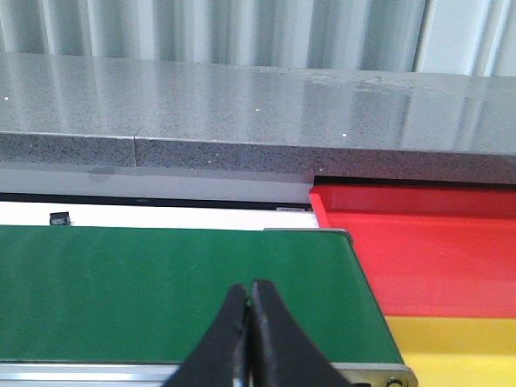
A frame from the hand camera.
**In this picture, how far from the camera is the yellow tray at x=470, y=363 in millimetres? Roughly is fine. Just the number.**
338

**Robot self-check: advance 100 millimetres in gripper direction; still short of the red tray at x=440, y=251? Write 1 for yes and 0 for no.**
1

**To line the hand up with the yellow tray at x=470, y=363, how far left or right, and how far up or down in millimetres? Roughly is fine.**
right: 169; down: 168

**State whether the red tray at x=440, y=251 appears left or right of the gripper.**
right

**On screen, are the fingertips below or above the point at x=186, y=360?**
above

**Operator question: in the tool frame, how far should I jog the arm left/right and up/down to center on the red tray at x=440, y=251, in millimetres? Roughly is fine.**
right: 212; down: 156

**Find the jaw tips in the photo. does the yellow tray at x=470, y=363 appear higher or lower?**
lower

